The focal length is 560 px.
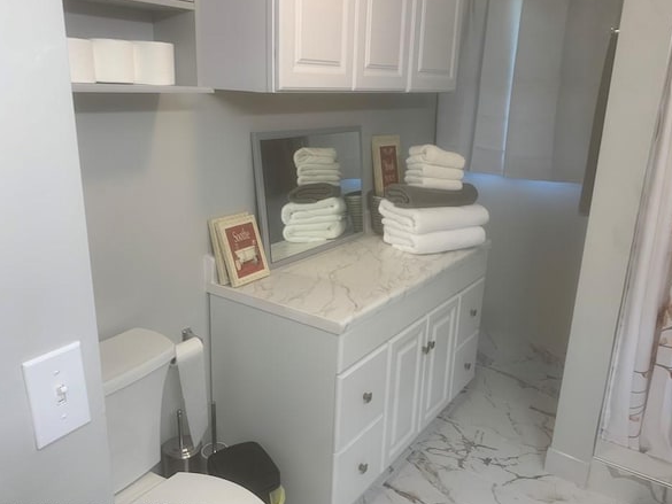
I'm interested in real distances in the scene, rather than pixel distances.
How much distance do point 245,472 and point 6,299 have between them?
1.21 metres

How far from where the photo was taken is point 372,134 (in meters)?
2.47

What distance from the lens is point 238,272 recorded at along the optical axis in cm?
177

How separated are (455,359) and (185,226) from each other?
1.27m

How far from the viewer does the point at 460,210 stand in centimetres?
220

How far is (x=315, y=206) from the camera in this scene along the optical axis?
2.10m

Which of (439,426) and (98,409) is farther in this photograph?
(439,426)

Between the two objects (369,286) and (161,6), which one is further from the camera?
(369,286)

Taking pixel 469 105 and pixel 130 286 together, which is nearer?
pixel 130 286

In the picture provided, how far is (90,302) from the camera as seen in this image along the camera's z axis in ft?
2.40

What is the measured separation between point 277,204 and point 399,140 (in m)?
0.89

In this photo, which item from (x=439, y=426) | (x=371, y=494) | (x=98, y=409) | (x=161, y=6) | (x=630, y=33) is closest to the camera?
(x=98, y=409)

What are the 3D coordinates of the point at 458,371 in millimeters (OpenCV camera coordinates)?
(534, 519, 2418)

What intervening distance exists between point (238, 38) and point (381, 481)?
63.3 inches

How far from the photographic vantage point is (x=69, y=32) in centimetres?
131

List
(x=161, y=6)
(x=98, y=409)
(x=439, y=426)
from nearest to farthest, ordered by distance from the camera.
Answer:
(x=98, y=409) < (x=161, y=6) < (x=439, y=426)

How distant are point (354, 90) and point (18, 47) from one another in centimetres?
132

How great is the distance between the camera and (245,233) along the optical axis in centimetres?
182

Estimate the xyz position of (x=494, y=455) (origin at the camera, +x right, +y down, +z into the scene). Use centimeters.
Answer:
(64, 82, 225)

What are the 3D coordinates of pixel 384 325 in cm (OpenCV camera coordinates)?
(15, 23, 175)

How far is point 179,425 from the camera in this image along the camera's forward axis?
1.73 m

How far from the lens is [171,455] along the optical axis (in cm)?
171

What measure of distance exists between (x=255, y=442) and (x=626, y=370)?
4.27 feet
